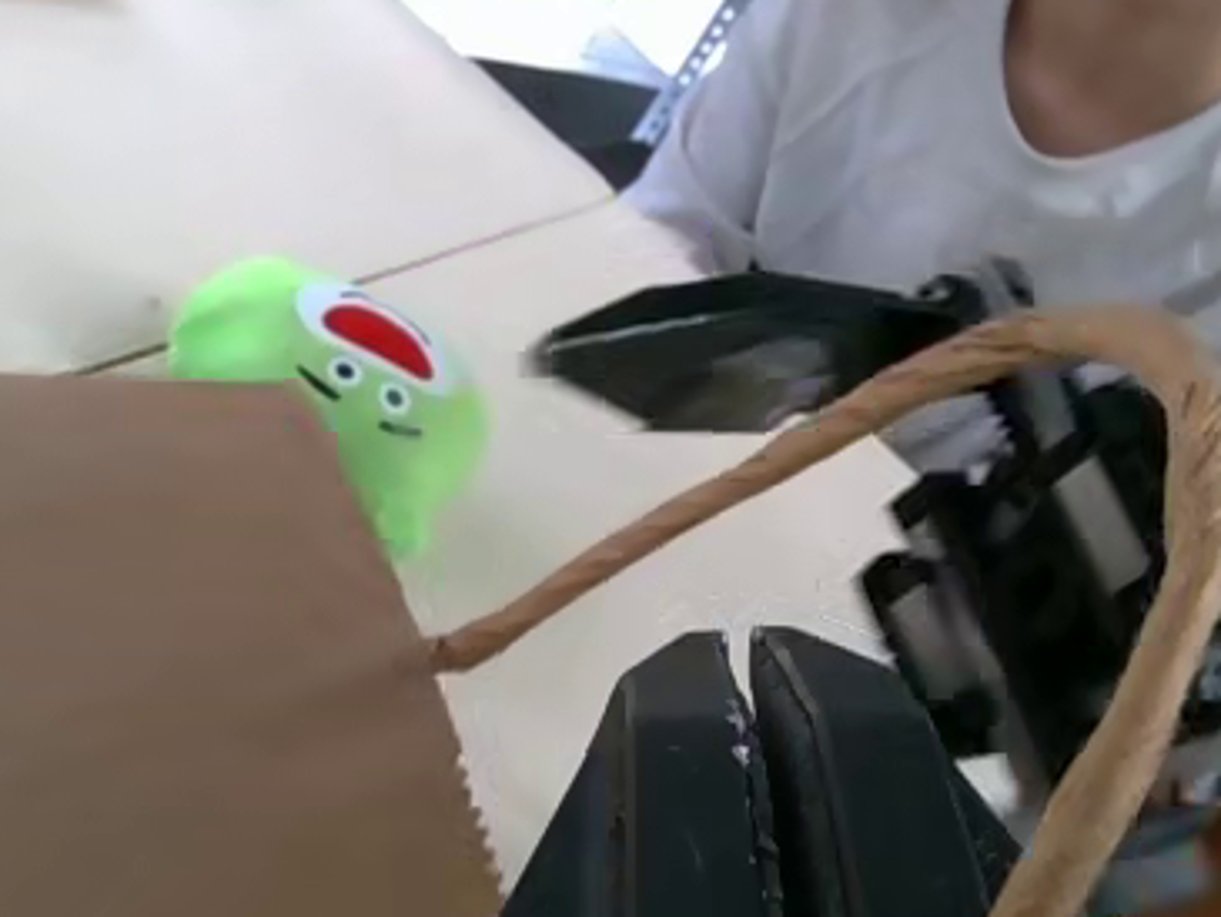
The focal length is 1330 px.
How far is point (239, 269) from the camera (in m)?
0.372
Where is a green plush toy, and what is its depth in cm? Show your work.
Location: (393, 393)
Edge pixels: (214, 279), (464, 487)
Apparent span = sqrt((464 - 214)**2 + (487 - 279)**2) = 325 px
Actual span ~ 9.0 cm
Distance from the camera = focal length * actual span / apparent span = 1330 * 9.0 / 325 = 36.8 cm
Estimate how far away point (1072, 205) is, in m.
0.766
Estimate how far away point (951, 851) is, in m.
0.067
